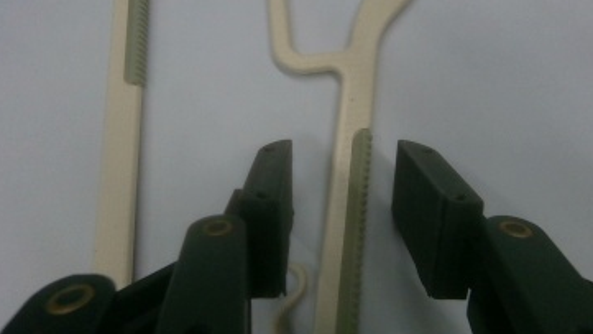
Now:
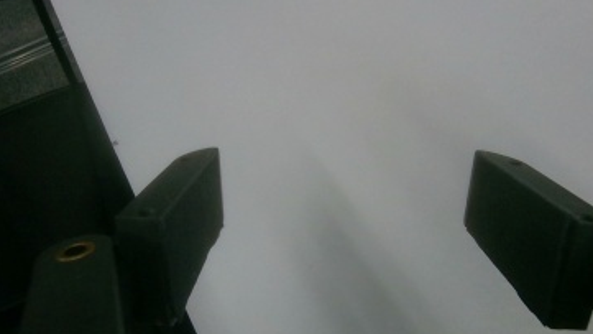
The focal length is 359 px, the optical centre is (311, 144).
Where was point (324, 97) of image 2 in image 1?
[37, 188]
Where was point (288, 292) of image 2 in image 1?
out of view
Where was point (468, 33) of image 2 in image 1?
[303, 16]
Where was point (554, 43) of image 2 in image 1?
[447, 22]
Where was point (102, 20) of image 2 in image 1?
out of view
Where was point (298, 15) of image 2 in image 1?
[5, 9]
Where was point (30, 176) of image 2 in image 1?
out of view
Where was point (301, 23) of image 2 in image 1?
[9, 27]
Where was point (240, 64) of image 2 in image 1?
out of view
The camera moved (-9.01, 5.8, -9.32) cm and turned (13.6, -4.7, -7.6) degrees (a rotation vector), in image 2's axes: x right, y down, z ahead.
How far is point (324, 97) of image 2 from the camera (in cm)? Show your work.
In image 1: (37, 188)
Lens distortion: small
Without the rotation = (37, 188) rotated by (-13.6, 4.7, 7.6) degrees = (61, 238)
Disparity in x = 61 - 324 = -263 px
Pixels from centre = 61 - 311 = -250 px
Depth = (focal length · move right - pixels from centre · move ahead) / disparity = (359 · (-9.01) - (-250) · (-9.32)) / (-263) = (-3234.59 - 2330) / (-263) = -5564.59 / (-263) = 21.2 cm
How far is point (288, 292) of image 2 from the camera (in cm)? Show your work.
In image 1: out of view, so can't triangulate
Depth by eye ≈ 15.7 cm
